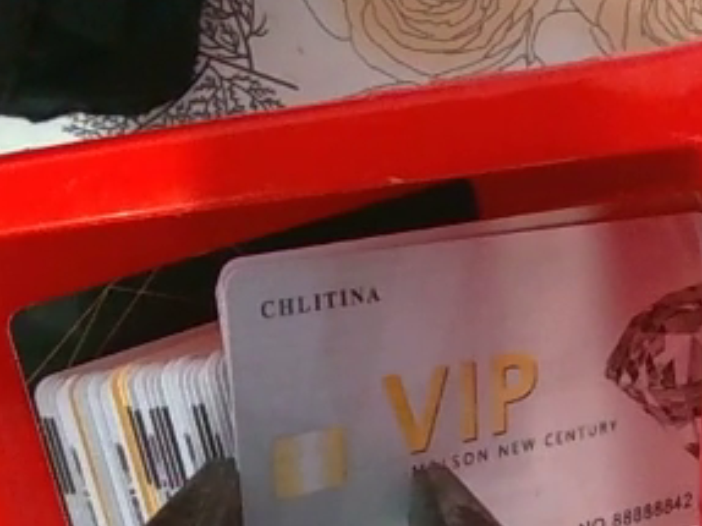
Question: What depth would a depth sensor at the camera report for the point at (304,35)? Report lengths in cm.
Answer: 19.7 cm.

Question: What depth would a depth sensor at the camera report for the point at (470,380)? Report lengths in cm.
Answer: 14.9 cm.

Question: What depth would a depth sensor at the camera report for the point at (698,123)? Report lengths in cm.
Answer: 11.0 cm.

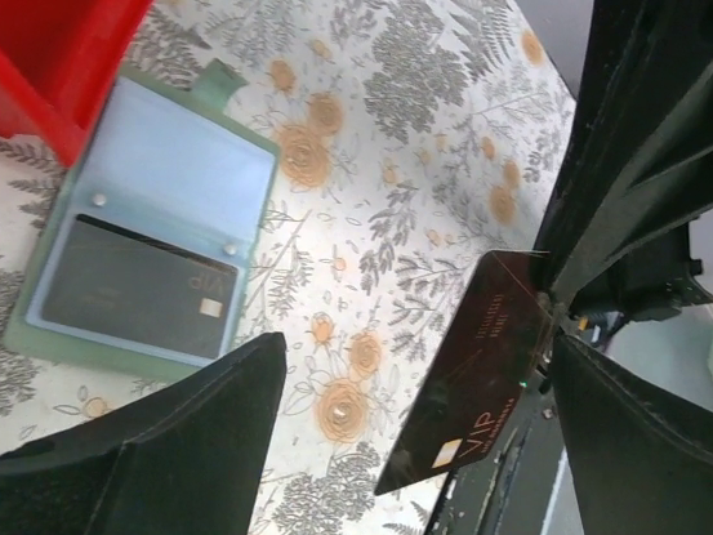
Question: What depth would a depth sensor at the camera report for the point at (338,57)? Report lengths in cm.
Answer: 42.0 cm.

Question: What depth would a depth sensor at the camera report for the point at (658,530)? Report lengths in cm.
Answer: 7.4 cm.

Question: What depth would a depth sensor at the camera report for the point at (89,512)? Report lengths in cm.
Answer: 6.5 cm.

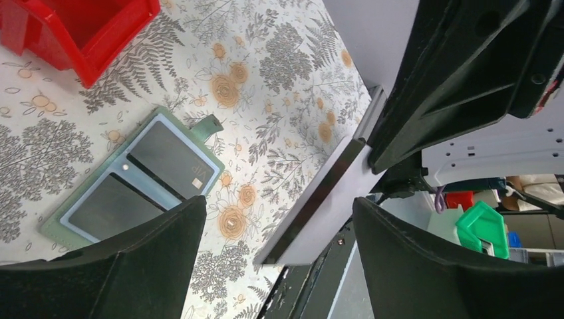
Question: What depth would a depth sensor at the camera report for the point at (306,260)? Report lengths in cm.
Answer: 17.5 cm.

Question: What depth would a depth sensor at the camera report for the point at (247,246)? Report lengths in cm.
Answer: 36.6 cm.

Question: What depth would a depth sensor at the camera report for the point at (100,98)? Report lengths in cm.
Answer: 27.0 cm.

